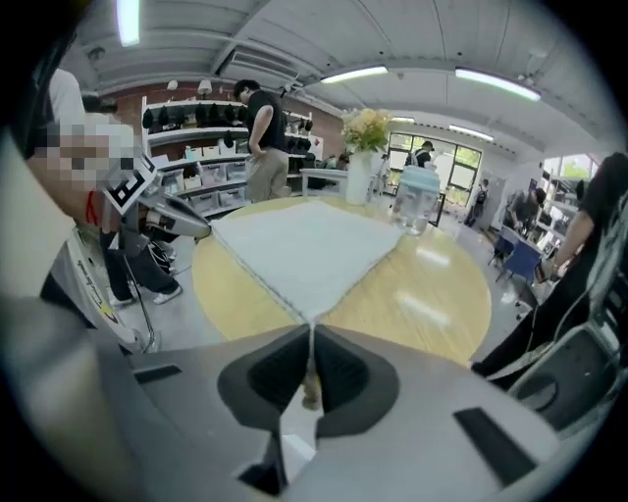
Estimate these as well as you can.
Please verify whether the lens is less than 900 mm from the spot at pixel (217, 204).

no

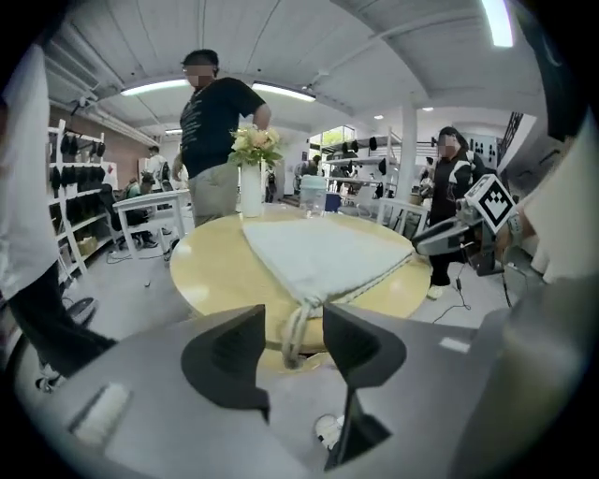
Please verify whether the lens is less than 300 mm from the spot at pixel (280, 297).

yes

